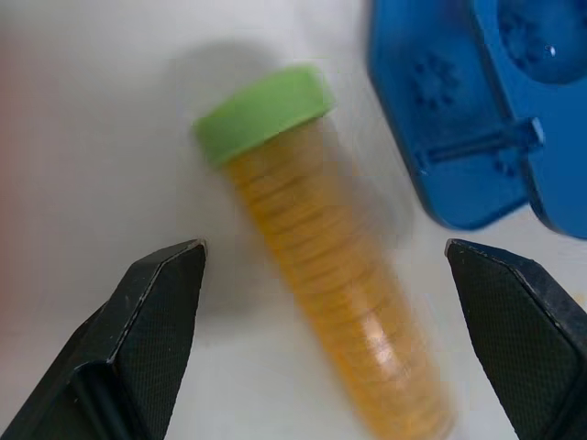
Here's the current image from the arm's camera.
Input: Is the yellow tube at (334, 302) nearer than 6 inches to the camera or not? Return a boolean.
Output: true
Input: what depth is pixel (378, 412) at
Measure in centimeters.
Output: 11.4 centimeters
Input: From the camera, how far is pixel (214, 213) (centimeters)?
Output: 10.0 centimeters
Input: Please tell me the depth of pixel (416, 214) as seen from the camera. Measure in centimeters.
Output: 11.7 centimeters
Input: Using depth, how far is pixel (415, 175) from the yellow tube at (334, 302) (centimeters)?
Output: 4.8 centimeters
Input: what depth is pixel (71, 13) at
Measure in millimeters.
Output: 90 millimeters
